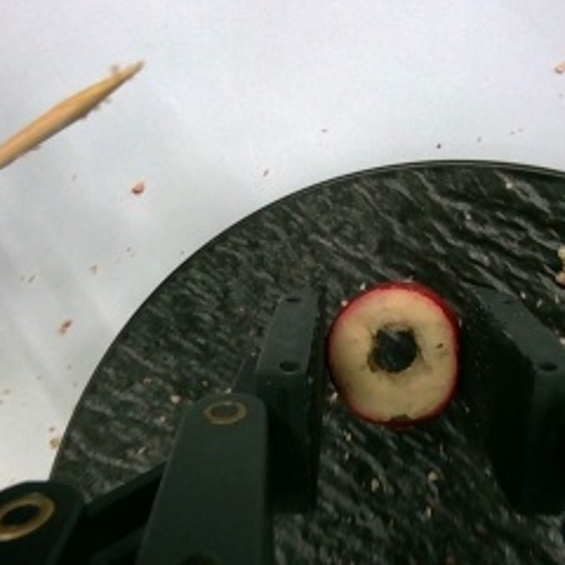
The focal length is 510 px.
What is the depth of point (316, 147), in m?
0.168
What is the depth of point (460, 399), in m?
0.133
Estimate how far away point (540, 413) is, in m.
0.070
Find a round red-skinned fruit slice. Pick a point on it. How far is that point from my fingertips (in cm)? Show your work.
Where the fingertips would meet: at (389, 311), depth ≈ 11.2 cm
Round red-skinned fruit slice: at (394, 330), depth ≈ 9.7 cm
Forward = object depth - fingertip depth = 9.7 - 11.2 = -1.5 cm
Right of the fingertips ≈ 0.0 cm
Down from the fingertips ≈ 0.3 cm
Distance = √(forward² + right² + down²) = √((-1.5)² + 0.0² + 0.3²) = 1.5 cm
